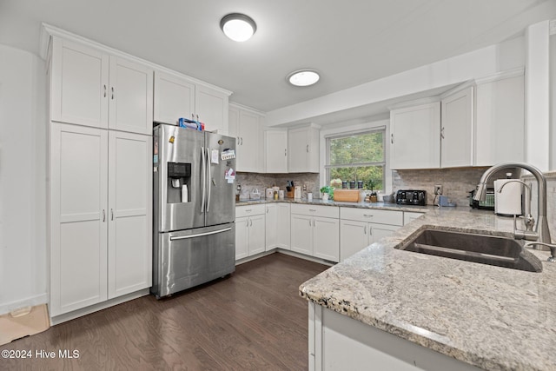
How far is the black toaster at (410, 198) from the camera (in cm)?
297.7
